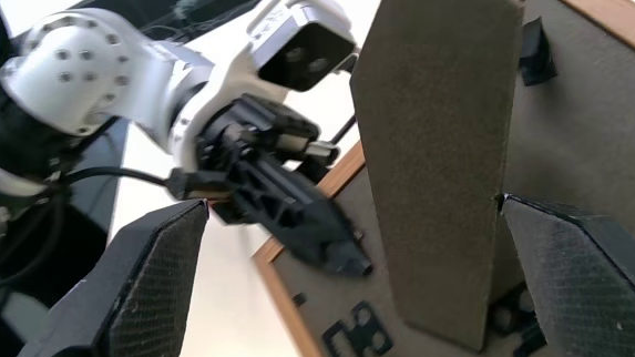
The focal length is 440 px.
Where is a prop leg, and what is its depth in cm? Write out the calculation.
Location: (440, 135)
Endpoints: (361, 142), (507, 147)
Size in the image = √((507 − 361)² + (147 − 142)²) = 146 px
Real size ≈ 3.7 cm
Distance from the camera = focal length × real size ÷ size in the image = 440 × 3.7 ÷ 146 = 11.2 cm
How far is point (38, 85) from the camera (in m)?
0.23
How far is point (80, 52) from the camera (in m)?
0.23
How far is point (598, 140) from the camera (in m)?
0.12
